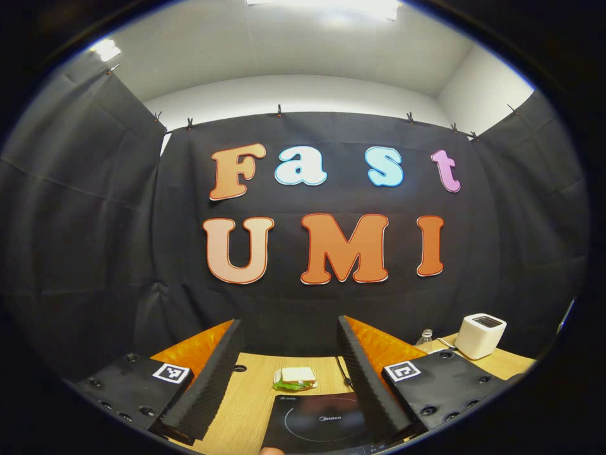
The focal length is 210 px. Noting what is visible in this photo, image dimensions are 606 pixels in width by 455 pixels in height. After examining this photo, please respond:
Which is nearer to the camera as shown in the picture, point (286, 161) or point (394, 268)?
point (394, 268)

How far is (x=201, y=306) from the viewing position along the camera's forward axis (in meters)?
0.75

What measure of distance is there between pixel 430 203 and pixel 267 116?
38.40 inches

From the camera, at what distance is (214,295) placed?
0.76 metres

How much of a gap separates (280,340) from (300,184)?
75.4cm

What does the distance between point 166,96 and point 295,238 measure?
3.14 m

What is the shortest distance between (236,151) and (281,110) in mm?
452

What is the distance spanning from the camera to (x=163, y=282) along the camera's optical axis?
684 mm

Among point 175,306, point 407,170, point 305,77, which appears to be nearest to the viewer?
point 175,306

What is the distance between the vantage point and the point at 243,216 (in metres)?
0.82

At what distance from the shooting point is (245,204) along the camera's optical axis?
83.5 centimetres

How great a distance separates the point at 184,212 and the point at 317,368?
964 millimetres

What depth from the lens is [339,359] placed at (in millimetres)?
656

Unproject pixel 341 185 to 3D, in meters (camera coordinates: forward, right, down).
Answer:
(0.825, 0.166, -0.200)

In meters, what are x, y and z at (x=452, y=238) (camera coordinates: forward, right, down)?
(0.742, 0.696, 0.054)

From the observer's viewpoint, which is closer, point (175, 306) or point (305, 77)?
point (175, 306)

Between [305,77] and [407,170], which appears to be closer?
[407,170]

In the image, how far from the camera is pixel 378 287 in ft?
2.40

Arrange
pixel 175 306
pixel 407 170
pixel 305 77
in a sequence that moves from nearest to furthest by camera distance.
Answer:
1. pixel 175 306
2. pixel 407 170
3. pixel 305 77

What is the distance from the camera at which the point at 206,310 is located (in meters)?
0.75

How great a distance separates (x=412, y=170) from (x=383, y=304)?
687 mm

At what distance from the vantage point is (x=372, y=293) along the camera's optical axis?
73.1 cm

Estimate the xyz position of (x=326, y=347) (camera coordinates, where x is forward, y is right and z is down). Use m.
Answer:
(0.703, 0.110, 0.565)
